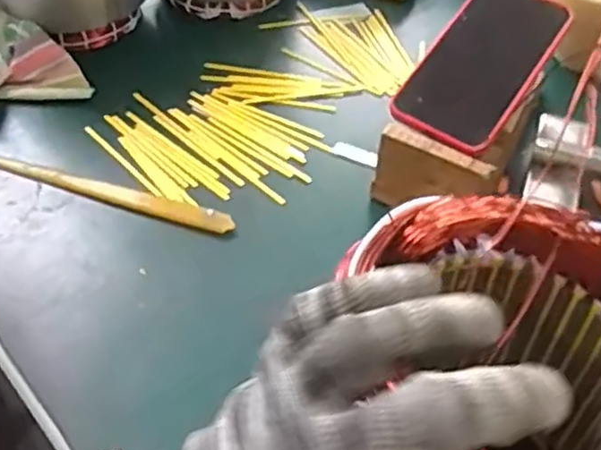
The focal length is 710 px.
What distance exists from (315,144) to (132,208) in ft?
0.52

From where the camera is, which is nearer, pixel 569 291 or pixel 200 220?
pixel 569 291

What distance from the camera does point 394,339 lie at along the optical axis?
203 millimetres

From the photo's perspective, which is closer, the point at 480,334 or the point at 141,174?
the point at 480,334

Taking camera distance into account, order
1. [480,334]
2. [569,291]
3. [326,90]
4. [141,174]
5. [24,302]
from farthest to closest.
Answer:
[326,90], [141,174], [24,302], [569,291], [480,334]

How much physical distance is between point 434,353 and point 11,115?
1.591 ft

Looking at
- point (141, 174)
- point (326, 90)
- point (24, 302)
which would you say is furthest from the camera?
point (326, 90)

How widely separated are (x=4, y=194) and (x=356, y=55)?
334 millimetres

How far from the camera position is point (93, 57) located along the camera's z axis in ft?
2.13

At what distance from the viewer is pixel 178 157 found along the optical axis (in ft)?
1.83

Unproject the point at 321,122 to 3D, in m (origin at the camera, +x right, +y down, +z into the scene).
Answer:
(0.018, -0.089, 0.599)

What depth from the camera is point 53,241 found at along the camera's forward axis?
49.6 cm

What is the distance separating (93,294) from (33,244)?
0.07 meters

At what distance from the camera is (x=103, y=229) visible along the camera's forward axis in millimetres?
504

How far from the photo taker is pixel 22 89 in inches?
23.02

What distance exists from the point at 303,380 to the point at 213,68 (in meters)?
0.46

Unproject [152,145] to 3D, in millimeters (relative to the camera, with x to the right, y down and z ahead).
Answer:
(-121, -65, 564)

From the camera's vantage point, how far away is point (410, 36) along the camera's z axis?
71.0 centimetres

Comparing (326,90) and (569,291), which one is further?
(326,90)

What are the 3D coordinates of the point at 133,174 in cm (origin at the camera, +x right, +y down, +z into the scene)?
(-13.1, -4.1, 54.6)

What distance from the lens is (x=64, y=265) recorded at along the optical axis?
48.4 centimetres

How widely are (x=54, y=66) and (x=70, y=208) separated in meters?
0.15

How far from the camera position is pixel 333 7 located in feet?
2.33
